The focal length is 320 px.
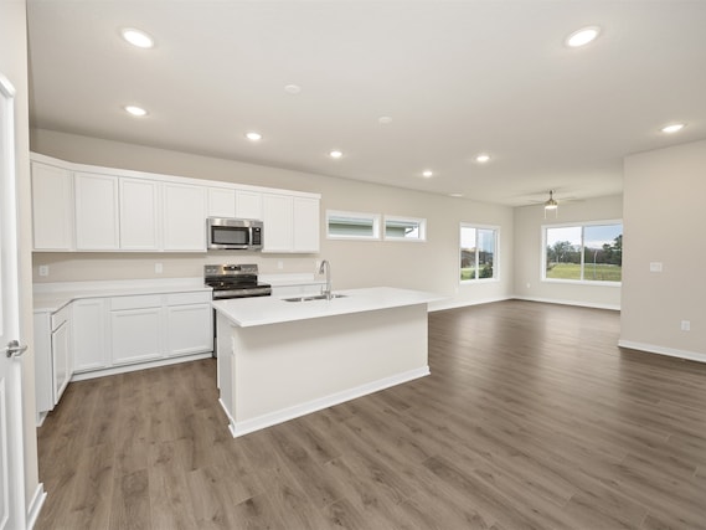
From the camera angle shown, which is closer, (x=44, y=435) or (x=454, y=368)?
(x=44, y=435)

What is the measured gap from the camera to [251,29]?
203cm

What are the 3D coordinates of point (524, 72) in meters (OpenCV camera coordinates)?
(1.33, -1.49, 2.49)

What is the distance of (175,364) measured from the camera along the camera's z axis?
3.90 meters

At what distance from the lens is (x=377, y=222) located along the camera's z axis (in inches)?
258

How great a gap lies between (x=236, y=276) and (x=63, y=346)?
2098mm

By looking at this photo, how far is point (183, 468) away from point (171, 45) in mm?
2778

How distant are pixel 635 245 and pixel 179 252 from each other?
6332mm

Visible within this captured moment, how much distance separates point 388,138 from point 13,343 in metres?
3.71

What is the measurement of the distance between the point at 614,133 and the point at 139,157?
5824mm

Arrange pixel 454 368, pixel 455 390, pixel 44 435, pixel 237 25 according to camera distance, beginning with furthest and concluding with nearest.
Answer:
1. pixel 454 368
2. pixel 455 390
3. pixel 44 435
4. pixel 237 25

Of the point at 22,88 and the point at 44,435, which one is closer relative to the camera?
the point at 22,88

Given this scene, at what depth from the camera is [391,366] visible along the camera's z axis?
10.9ft

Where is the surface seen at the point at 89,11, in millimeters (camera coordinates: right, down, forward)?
(-1541, -1482, 1879)

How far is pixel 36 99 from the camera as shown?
2935 mm

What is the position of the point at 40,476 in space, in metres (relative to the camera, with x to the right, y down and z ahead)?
(-1.90, 1.28, 1.95)

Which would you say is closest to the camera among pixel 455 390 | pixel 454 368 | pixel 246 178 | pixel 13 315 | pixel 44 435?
pixel 13 315

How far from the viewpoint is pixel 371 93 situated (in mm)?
2829

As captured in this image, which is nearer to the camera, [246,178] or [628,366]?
[628,366]

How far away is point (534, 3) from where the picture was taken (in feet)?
5.90

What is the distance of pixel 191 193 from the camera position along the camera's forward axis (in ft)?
13.7

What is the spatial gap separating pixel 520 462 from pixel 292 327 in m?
1.85

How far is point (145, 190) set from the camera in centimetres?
389
